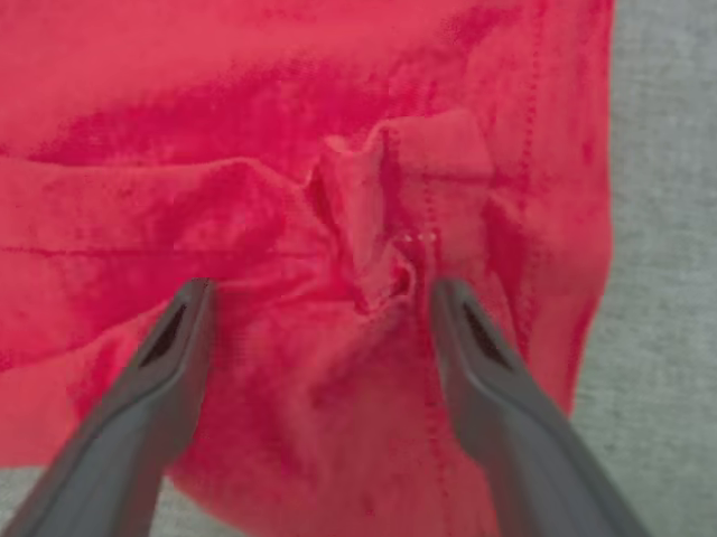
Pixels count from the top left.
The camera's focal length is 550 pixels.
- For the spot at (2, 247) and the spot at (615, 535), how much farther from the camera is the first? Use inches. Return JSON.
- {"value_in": 1.9}
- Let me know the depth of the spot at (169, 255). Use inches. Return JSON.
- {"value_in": 4.4}
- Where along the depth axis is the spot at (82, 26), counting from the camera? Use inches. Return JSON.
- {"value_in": 4.7}
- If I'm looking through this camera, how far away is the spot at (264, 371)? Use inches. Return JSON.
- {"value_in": 4.3}
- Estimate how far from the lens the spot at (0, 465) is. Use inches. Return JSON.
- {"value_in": 4.3}
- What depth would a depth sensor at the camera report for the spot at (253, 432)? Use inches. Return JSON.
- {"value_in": 4.2}
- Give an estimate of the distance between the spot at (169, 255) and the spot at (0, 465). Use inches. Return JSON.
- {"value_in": 2.2}
